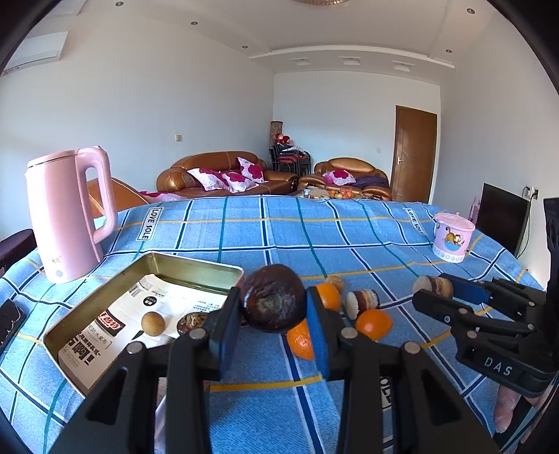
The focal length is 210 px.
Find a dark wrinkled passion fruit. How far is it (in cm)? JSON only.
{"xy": [273, 299], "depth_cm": 10.4}
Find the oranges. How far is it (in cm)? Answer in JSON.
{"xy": [373, 323], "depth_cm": 18.0}
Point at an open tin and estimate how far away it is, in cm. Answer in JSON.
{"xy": [196, 267], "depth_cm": 24.9}
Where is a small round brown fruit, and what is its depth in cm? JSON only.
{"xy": [153, 324], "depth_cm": 17.6}
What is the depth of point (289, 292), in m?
0.107
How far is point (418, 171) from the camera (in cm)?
334.2
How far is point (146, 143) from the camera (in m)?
1.979
